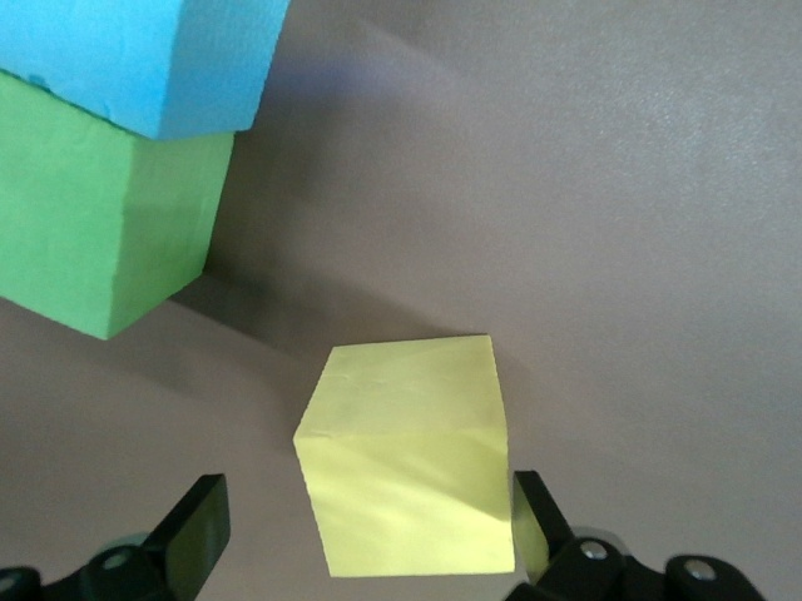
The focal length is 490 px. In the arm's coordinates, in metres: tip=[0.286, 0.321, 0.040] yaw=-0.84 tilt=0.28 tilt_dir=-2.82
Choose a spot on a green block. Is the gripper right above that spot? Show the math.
Green block: at (100, 226)
Going straight down, the gripper lands at: (372, 478)
Offset right in the image ≈ -0.067 m
Offset up in the image ≈ 0.088 m
Image right, in the arm's axes = (cos(yaw), sin(yaw)) = (cos(-0.84), sin(-0.84)) = (0.667, -0.745)
Image up, in the arm's axes = (-sin(yaw), cos(yaw)) = (0.745, 0.667)
Move = offset right × image right + offset up × image up = -0.067 × (0.667, -0.745) + 0.088 × (0.745, 0.667) = (0.021, 0.109) m
Goal = tip + move = (0.286, 0.321) + (0.021, 0.109) = (0.307, 0.430) m
Length of the move = √(0.021² + 0.109²) = 0.111 m
Lined up (within 0.02 m)? 0.111 ≥ 0.02, so no
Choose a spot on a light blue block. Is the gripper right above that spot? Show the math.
Light blue block: at (164, 56)
Going straight down, the gripper lands at: (372, 478)
Offset right in the image ≈ -0.042 m
Offset up in the image ≈ 0.128 m
Image right, in the arm's axes = (cos(yaw), sin(yaw)) = (cos(-0.84), sin(-0.84)) = (0.667, -0.745)
Image up, in the arm's axes = (-sin(yaw), cos(yaw)) = (0.745, 0.667)
Move = offset right × image right + offset up × image up = -0.042 × (0.667, -0.745) + 0.128 × (0.745, 0.667) = (0.067, 0.117) m
Goal = tip + move = (0.286, 0.321) + (0.067, 0.117) = (0.353, 0.438) m
Length of the move = √(0.067² + 0.117²) = 0.135 m
Lined up (within 0.02 m)? 0.135 ≥ 0.02, so no
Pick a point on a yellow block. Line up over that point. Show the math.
Yellow block: at (407, 465)
Going straight down, the gripper lands at: (372, 478)
Offset right in the image ≈ 0.013 m
Offset up in the image ≈ 0.018 m
Image right, in the arm's axes = (cos(yaw), sin(yaw)) = (cos(-0.84), sin(-0.84)) = (0.667, -0.745)
Image up, in the arm's axes = (-sin(yaw), cos(yaw)) = (0.745, 0.667)
Move = offset right × image right + offset up × image up = 0.013 × (0.667, -0.745) + 0.018 × (0.745, 0.667) = (0.022, 0.002) m
Goal = tip + move = (0.286, 0.321) + (0.022, 0.002) = (0.308, 0.323) m
Length of the move = √(0.022² + 0.002²) = 0.022 m
Lined up to begin with (within 0.02 m)? 0.022 ≥ 0.02, so no
